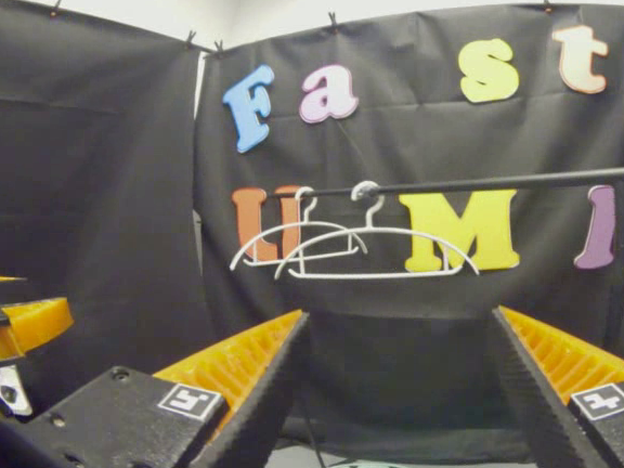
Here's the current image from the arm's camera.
In this image, point [263, 241] is behind point [437, 156] by roughly 0.26 m.
In this image, point [223, 258] is behind point [549, 72] by roughly 0.54 m.
Point [194, 96] sits 1.36 m from the camera.
The vector from point [194, 96] to point [437, 156] has a length of 1.07 m.
By my estimate, point [179, 140] is 1.31 m from the camera.
The estimated distance from point [223, 258] to point [263, 241] is 0.21 m.
